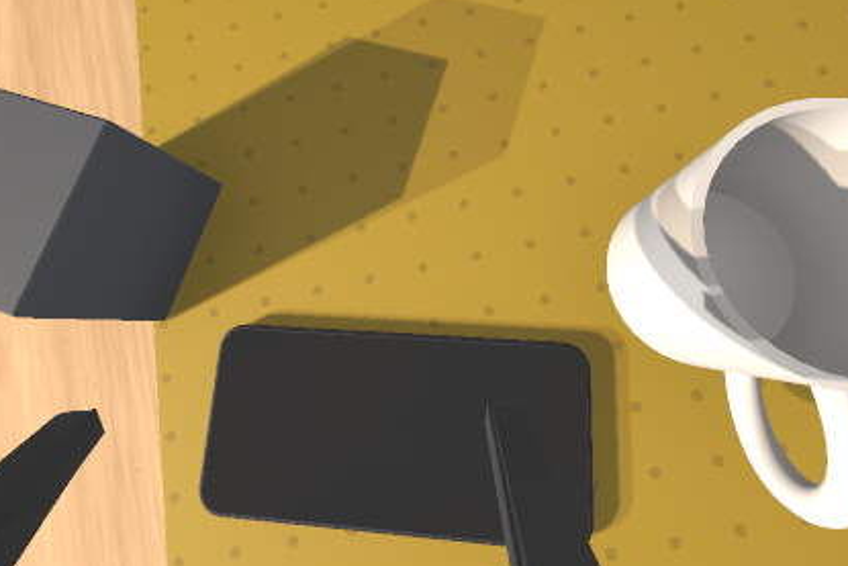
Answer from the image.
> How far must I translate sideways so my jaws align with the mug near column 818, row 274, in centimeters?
right: 16.6 cm
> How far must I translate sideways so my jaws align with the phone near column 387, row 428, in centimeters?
right: 1.2 cm
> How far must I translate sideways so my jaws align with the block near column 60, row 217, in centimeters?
left: 8.3 cm
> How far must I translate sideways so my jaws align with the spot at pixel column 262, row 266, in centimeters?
left: 4.3 cm
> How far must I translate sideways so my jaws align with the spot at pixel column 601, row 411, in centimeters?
right: 9.3 cm
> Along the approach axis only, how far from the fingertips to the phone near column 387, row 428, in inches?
about 2.4 in
